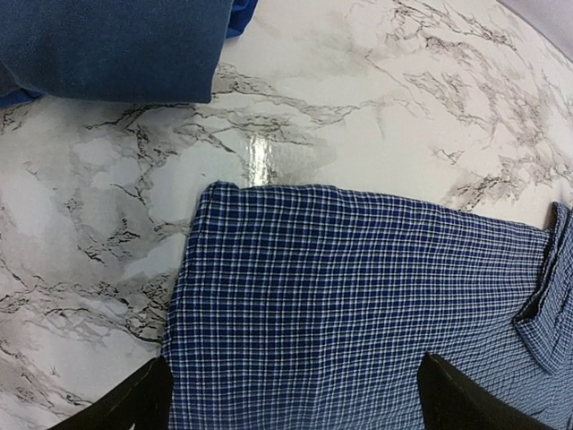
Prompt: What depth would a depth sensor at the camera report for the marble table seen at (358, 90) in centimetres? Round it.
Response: about 18 cm

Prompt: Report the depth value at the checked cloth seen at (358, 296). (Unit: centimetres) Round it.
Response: about 17 cm

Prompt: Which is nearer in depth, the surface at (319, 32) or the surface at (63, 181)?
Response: the surface at (63, 181)

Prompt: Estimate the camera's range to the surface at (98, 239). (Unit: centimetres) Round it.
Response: about 13 cm

